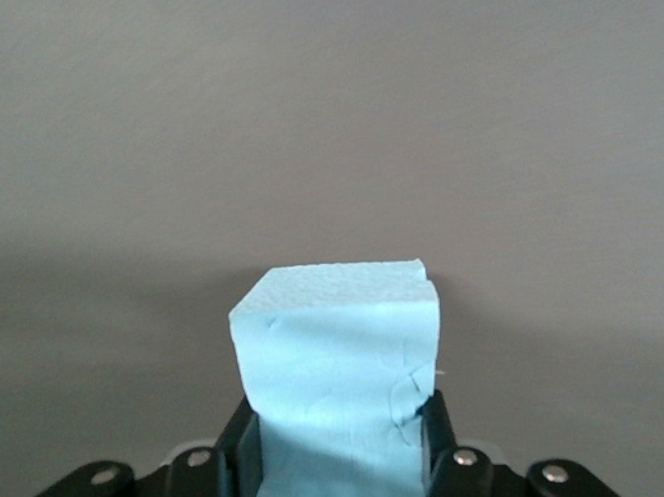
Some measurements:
Q1. In this picture, how far from the camera is the blue block located at column 337, row 373?
A1. 12.8 cm

Q2. Say the depth of point column 122, row 387.
A2. 22.4 cm

Q3. What's the camera depth reading for point column 544, row 310?
A3. 21.2 cm

Q4. How far from the camera would you say point column 589, row 434 is?
A4. 21.8 cm

Q5. Tell me the distance between the camera and point column 244, row 486.
A5. 13.0 cm

Q6. Give the depth of point column 619, row 480 relative to the camera.
A6. 22.0 cm

Q7. Estimate how far from the lens point column 32, row 133 is.
A7. 21.2 cm

Q8. Between point column 544, row 310 and the blue block located at column 337, row 373, how far is it?
A8. 12.4 cm

